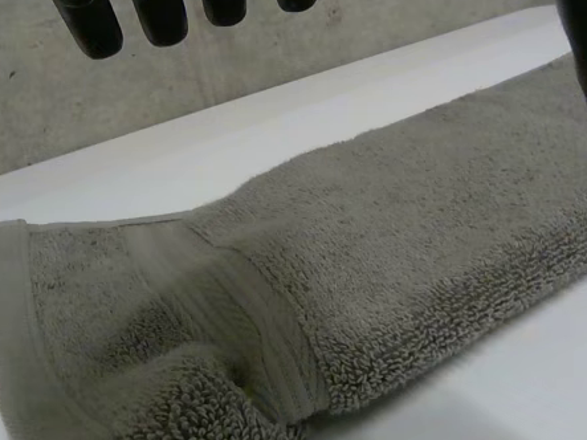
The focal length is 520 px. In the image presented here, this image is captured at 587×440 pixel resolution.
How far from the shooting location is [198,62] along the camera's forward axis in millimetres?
662

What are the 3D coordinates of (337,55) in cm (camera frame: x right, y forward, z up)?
(6.5, 75.6, 24.5)

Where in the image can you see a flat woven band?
(228,308)

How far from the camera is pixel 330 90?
2.094 feet

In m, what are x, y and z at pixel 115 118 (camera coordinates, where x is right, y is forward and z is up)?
(-0.214, 0.634, 0.123)

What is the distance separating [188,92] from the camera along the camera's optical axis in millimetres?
667

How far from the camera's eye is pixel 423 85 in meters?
0.586

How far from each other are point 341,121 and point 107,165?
24.2cm

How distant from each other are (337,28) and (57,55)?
0.377 m

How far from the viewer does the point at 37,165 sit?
23.55 inches

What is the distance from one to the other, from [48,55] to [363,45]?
0.434 metres

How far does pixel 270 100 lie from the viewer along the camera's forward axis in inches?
25.77

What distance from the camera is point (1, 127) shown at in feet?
1.902

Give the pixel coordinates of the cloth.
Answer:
(427, 225)

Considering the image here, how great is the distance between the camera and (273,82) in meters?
0.721
